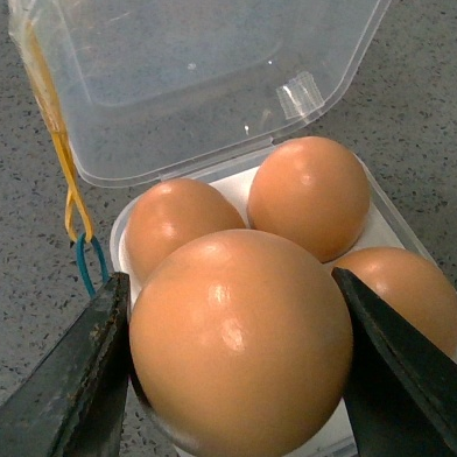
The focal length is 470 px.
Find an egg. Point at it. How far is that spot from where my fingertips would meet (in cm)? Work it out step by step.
Where the fingertips would meet: at (218, 287), depth ≈ 10.0 cm
Egg: at (239, 341), depth ≈ 7.4 cm
Ahead = object depth - fingertip depth = 7.4 - 10.0 = -2.6 cm
Right of the fingertips ≈ 0.1 cm
Down from the fingertips ≈ 0.3 cm
Straight-line distance = √(ahead² + right² + down²) = √((-2.6)² + 0.1² + 0.3²) = 2.6 cm
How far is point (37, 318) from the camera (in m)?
0.19
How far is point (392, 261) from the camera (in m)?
0.13
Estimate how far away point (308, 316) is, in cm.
7.7
